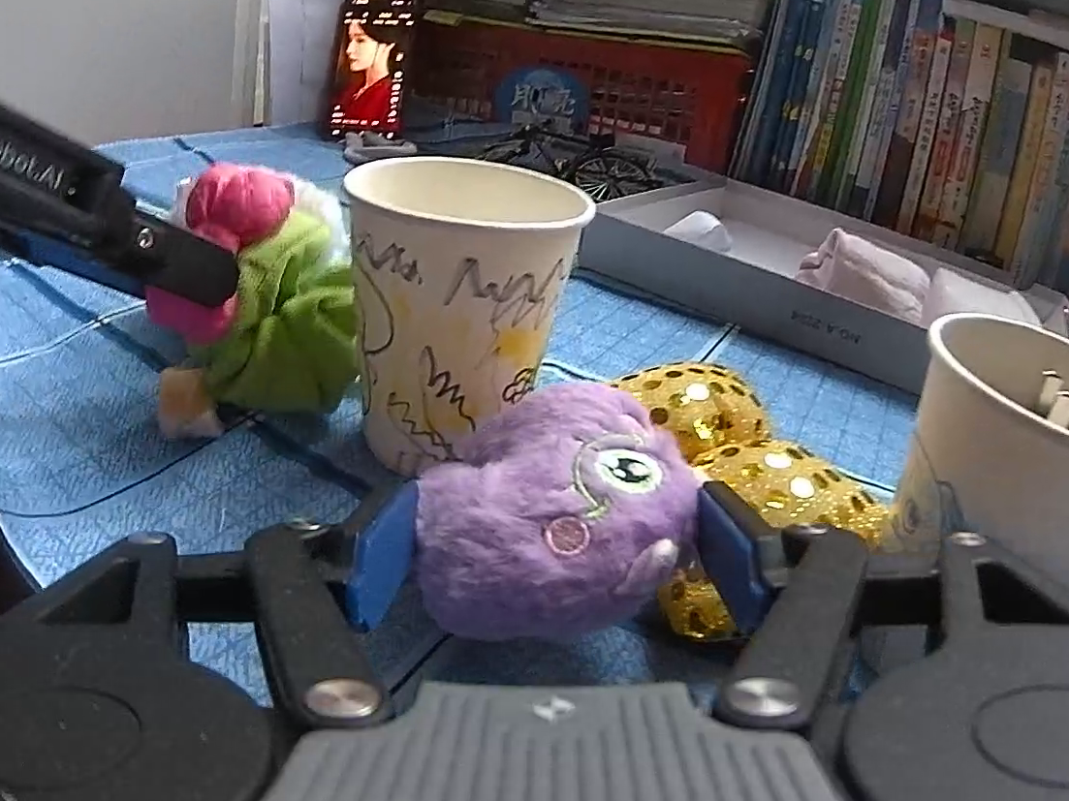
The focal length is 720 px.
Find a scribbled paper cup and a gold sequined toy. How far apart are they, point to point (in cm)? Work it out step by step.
Scribbled paper cup: at (458, 302), depth ≈ 19.6 cm
Gold sequined toy: at (749, 447), depth ≈ 20.6 cm
Offset in the image plane ≈ 9.4 cm
Depth offset = 20.6 - 19.6 = 1.0 cm
Distance = √(offset in the image plane² + depth offset²) = √(9.4² + 1.0²) = 9.5 cm
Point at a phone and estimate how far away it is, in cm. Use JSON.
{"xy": [371, 65], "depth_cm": 67.5}
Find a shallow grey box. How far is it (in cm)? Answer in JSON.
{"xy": [759, 273], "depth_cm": 36.1}
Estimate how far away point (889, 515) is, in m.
0.176
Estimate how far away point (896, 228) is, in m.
0.599
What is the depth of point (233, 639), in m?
0.153
